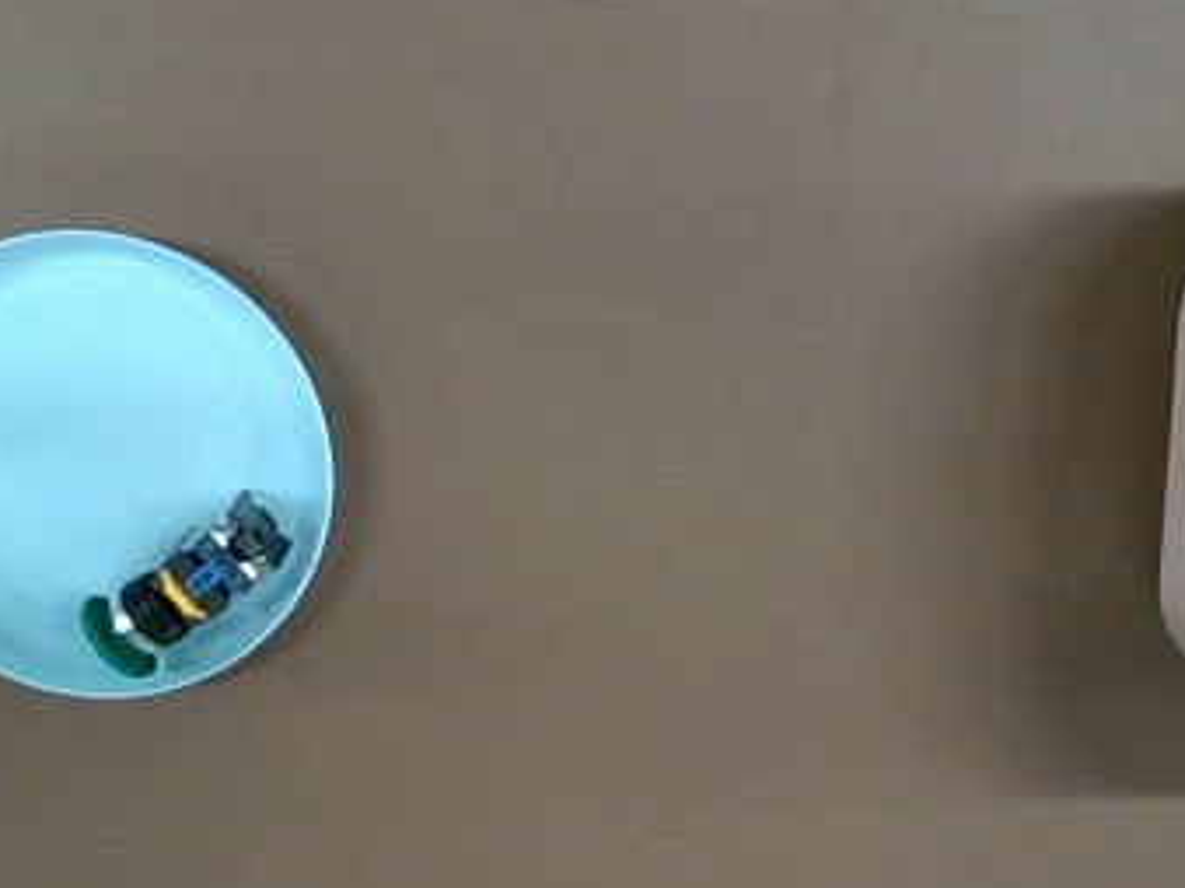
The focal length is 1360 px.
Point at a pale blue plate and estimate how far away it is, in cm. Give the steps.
Position in the image: (68, 400)
Opposite edges: (92, 232), (92, 697)
Size in the image = 697 − 232 = 465 px
Physical size ≈ 18.3 cm
Distance from the camera = focal length × physical size ÷ size in the image = 1360 × 18.3 ÷ 465 = 53.5 cm
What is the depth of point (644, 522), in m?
0.55
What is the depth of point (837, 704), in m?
0.57
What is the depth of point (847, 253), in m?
0.53
